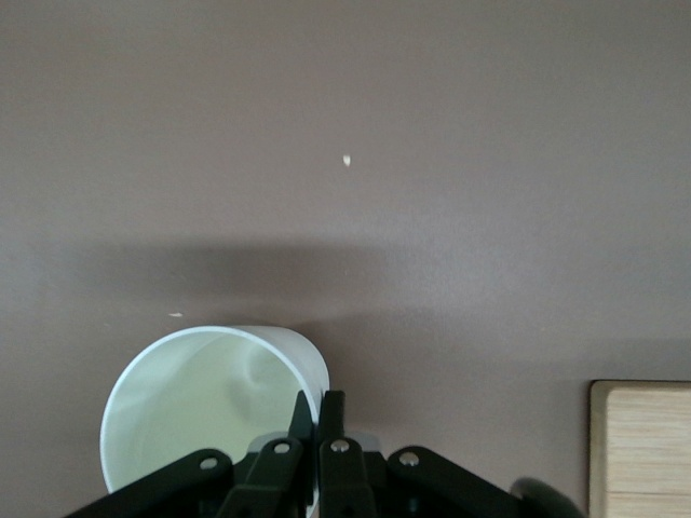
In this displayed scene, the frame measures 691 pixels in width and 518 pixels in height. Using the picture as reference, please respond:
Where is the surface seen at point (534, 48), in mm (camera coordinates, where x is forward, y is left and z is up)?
(231, -104, 119)

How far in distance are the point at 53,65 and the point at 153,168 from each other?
8.3cm

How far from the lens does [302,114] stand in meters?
0.231

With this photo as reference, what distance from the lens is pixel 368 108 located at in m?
0.231

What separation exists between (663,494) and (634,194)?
0.157 meters

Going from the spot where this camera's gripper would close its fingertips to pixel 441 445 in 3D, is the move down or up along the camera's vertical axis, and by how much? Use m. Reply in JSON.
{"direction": "down", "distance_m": 0.041}

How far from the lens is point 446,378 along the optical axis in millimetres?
227

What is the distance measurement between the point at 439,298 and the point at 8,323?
23.9 cm

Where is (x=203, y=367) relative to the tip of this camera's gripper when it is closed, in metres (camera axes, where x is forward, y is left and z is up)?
(0.029, 0.056, 0.010)

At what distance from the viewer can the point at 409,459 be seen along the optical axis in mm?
108

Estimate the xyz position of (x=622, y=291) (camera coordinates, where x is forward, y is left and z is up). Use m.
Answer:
(0.227, -0.150, -0.017)

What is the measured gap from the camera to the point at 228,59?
233 mm

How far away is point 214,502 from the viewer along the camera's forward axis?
0.105 meters

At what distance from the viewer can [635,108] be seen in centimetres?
23.0

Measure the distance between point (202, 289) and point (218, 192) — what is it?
0.178 ft

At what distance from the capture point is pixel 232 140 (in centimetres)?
23.1

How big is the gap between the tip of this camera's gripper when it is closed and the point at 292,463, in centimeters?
5.4

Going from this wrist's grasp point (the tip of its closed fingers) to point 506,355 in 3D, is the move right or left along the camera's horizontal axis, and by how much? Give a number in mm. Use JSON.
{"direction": "right", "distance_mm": 97}

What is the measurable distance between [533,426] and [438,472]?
0.150m

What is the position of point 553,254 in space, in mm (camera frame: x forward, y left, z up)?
(228, -113, 4)

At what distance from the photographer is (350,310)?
0.228 metres

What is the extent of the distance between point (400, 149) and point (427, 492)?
0.580 ft
